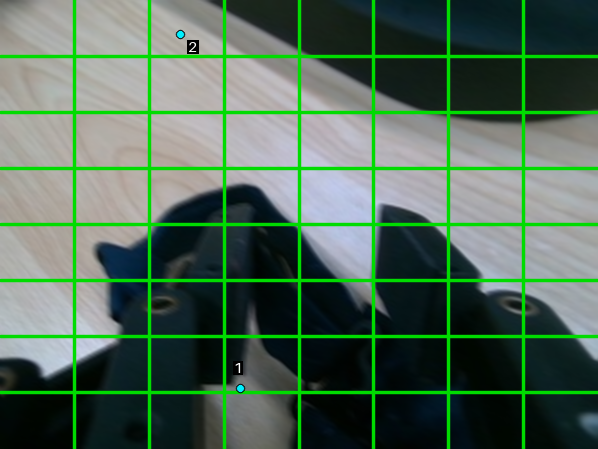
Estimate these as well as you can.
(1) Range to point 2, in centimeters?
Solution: About 18.1 centimetres.
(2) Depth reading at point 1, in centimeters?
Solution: About 10.9 centimetres.
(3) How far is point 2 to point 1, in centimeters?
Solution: About 15.3 centimetres.
